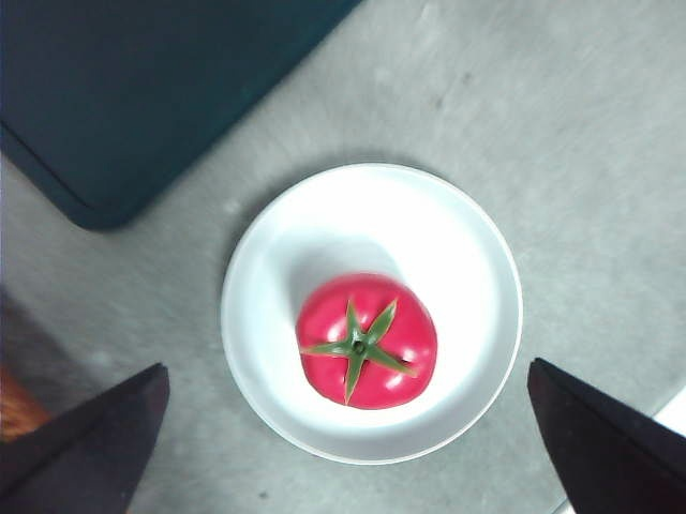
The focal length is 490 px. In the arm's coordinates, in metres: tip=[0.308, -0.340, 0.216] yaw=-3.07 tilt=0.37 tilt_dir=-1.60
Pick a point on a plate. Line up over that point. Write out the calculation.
Plate: pixel (391, 220)
Where the gripper would land: (345, 317)
Offset right in the picture ≈ 0.031 m
Offset up in the picture ≈ 0.055 m
Picture right, in the arm's axes = (cos(yaw), sin(yaw)) = (cos(-3.07), sin(-3.07)) = (-0.997, -0.072)
Picture up, in the arm's axes = (-sin(yaw), cos(yaw)) = (0.072, -0.997)
Move = offset right × picture right + offset up × picture up = 0.031 × (-0.997, -0.072) + 0.055 × (0.072, -0.997) = (-0.027, -0.057) m
Goal = tip + move = (0.308, -0.340) + (-0.027, -0.057) = (0.281, -0.397) m
Distance to move = √((-0.027)² + (-0.057)²) = 0.063 m
Lined up to begin with (within 0.02 m)? 0.063 ≥ 0.02, so no
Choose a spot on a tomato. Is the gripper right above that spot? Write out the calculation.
Tomato: pixel (366, 332)
Where the gripper would land: (345, 317)
Offset right in the picture ≈ 0.010 m
Offset up in the picture ≈ -0.008 m
Picture right, in the arm's axes = (cos(yaw), sin(yaw)) = (cos(-3.07), sin(-3.07)) = (-0.997, -0.072)
Picture up, in the arm's axes = (-sin(yaw), cos(yaw)) = (0.072, -0.997)
Move = offset right × picture right + offset up × picture up = 0.010 × (-0.997, -0.072) + (-0.008) × (0.072, -0.997) = (-0.011, 0.007) m
Goal = tip + move = (0.308, -0.340) + (-0.011, 0.007) = (0.297, -0.333) m
Distance to move = √((-0.011)² + 0.007²) = 0.013 m
Lined up (within 0.02 m)? 0.013 < 0.02, so yes
